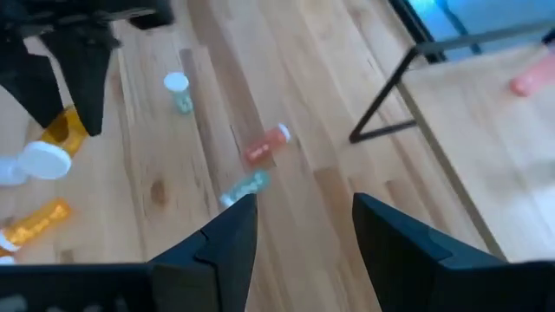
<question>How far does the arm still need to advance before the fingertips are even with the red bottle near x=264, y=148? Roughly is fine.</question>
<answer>Around 27 centimeters</answer>
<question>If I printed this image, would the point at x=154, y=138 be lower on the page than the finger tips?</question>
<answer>No</answer>
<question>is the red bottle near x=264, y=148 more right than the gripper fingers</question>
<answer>No</answer>
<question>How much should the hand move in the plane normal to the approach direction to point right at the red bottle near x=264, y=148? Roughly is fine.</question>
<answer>Left 4 centimeters and down 7 centimeters</answer>
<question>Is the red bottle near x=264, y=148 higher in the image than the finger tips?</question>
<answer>Yes</answer>
